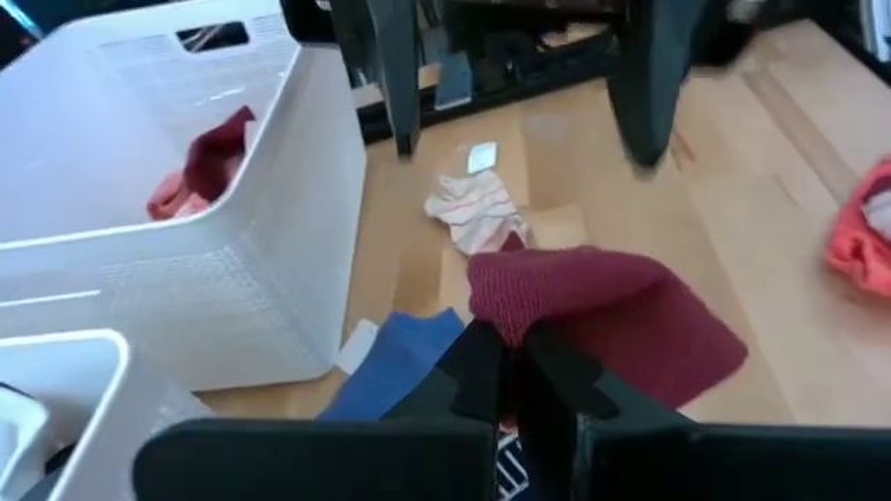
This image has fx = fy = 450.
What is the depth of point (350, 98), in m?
0.53
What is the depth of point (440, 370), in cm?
7.3
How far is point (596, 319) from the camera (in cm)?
11.3
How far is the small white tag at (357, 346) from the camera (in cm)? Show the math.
True size ≈ 5.0 cm
Edges: (343, 371), (372, 322)
Size in the image = sqrt((372 - 343)^2 + (371 - 322)^2) = 57 px
Depth = focal length * true size / size in the image = 450 * 5.0 / 57 = 39.5 cm
